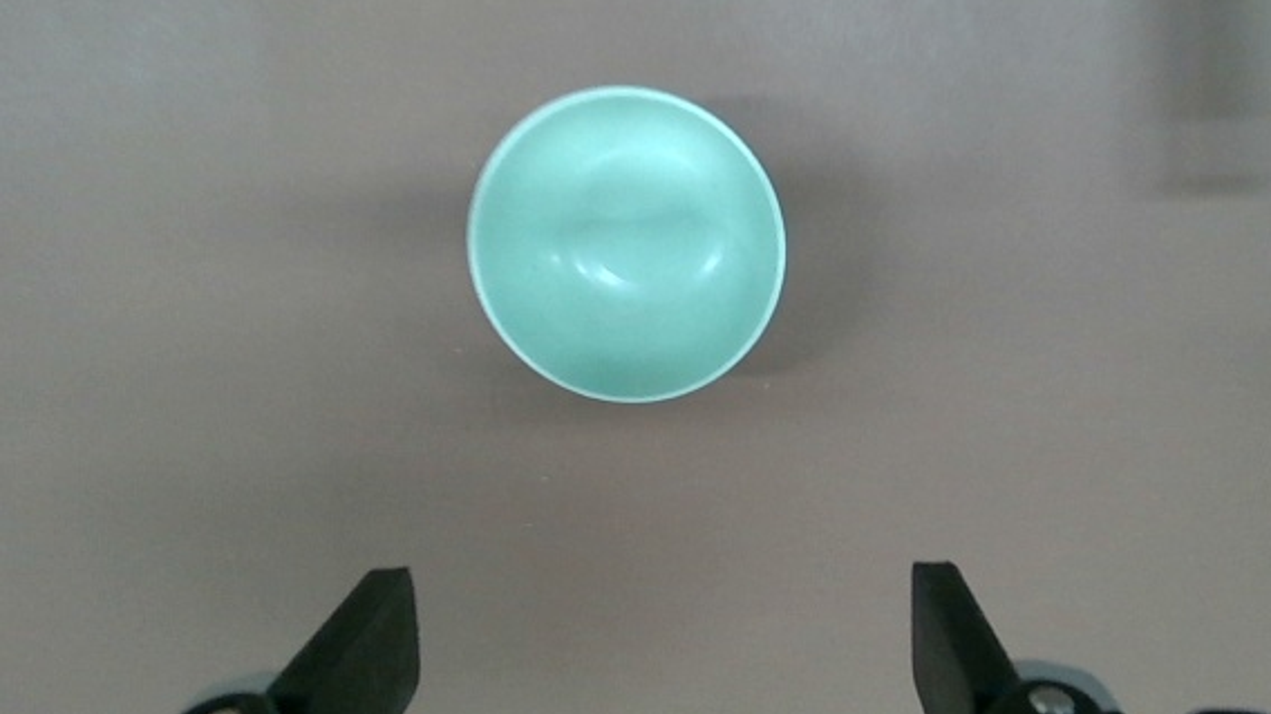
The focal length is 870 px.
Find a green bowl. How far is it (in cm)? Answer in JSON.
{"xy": [623, 220], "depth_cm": 40.7}
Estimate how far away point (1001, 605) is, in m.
0.442
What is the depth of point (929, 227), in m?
0.408
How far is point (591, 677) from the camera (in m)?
0.467
